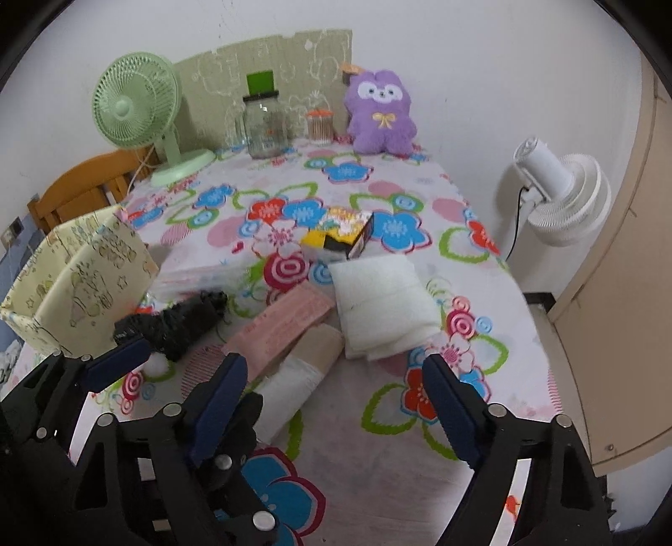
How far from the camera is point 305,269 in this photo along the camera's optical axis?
0.246 meters

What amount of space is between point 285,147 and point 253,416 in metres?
0.514

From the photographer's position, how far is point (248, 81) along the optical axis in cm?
35.6

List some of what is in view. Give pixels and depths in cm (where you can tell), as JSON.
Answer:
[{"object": "wooden chair", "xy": [84, 189]}, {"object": "green fan", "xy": [139, 109]}, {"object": "white fan", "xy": [563, 197]}, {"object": "black crumpled roll", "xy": [172, 321], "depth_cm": 17.7}, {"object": "yellow-black sponge pack", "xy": [340, 235], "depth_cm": 24.2}, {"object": "white-beige soft pack", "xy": [300, 372], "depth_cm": 16.8}]

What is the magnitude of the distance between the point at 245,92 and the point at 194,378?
2.037 feet

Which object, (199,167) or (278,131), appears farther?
(199,167)

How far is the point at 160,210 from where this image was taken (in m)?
0.367

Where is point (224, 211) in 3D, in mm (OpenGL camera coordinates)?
(-155, 108, -334)

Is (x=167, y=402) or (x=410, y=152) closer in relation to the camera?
(x=167, y=402)

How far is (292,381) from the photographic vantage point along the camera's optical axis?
161 mm

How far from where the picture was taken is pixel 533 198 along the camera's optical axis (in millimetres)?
473

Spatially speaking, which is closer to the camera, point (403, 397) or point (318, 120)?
point (403, 397)

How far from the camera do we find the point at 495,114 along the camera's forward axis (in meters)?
0.461

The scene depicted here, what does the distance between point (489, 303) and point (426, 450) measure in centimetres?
14.5

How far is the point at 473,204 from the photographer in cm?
67.9

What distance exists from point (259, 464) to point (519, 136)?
860 millimetres

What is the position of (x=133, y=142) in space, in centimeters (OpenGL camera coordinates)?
(-40.4, 29.3, -34.1)

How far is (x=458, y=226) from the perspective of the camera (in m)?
0.290
